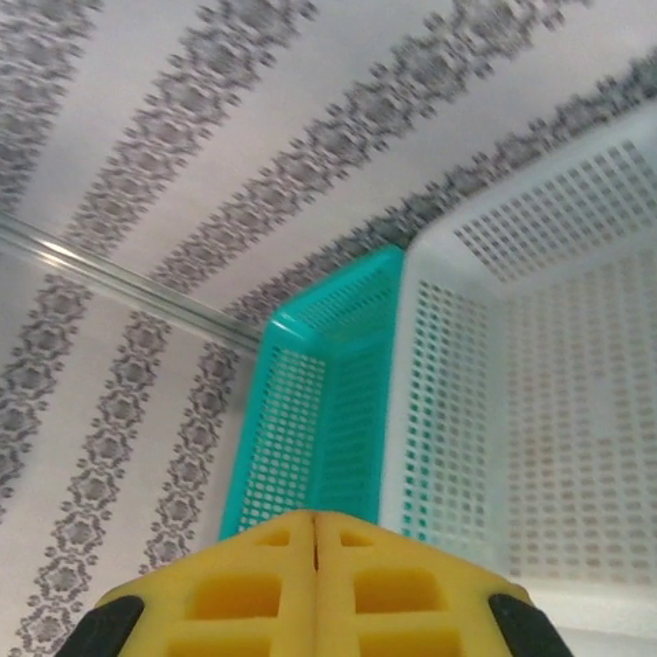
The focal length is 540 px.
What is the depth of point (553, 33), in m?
0.391
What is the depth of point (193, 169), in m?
0.601
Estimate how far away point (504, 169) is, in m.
0.515
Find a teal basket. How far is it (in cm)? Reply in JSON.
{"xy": [312, 434], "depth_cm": 70.3}
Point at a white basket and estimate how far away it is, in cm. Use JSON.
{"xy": [564, 452], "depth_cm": 42.6}
